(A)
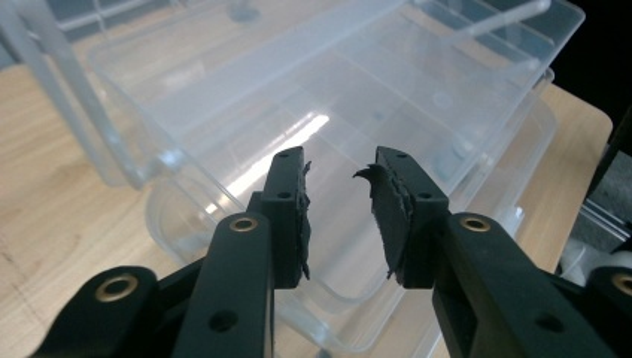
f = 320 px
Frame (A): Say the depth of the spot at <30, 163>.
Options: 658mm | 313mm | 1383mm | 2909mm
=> 313mm
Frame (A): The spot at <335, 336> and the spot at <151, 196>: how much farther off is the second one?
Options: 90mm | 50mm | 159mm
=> 50mm
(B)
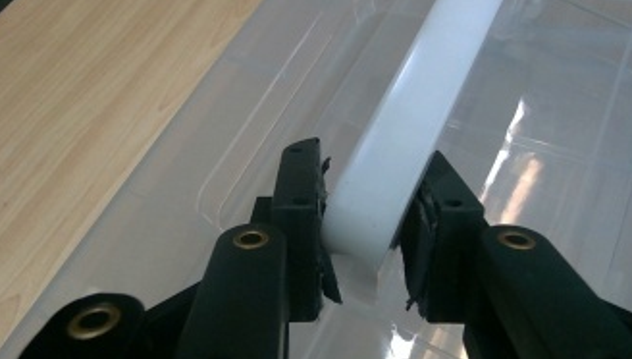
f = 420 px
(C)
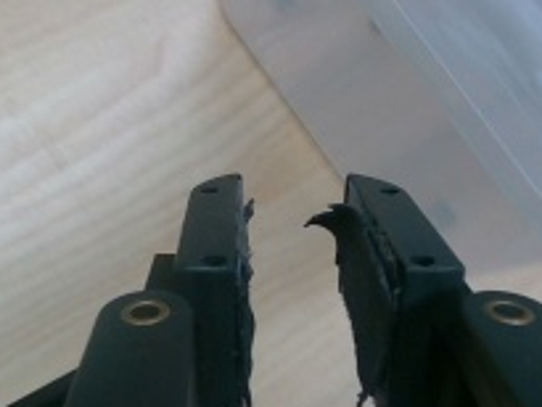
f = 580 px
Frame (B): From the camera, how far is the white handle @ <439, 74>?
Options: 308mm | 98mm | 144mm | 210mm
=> 98mm
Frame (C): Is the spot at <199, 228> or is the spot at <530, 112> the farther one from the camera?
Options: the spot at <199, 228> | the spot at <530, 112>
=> the spot at <530, 112>
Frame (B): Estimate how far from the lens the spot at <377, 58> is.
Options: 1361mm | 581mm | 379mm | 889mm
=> 379mm
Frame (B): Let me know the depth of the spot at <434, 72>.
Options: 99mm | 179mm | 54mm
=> 99mm
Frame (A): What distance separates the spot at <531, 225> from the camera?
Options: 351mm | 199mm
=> 351mm
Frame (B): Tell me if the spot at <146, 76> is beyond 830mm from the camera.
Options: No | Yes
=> No
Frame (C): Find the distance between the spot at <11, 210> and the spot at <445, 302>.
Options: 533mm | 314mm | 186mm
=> 186mm
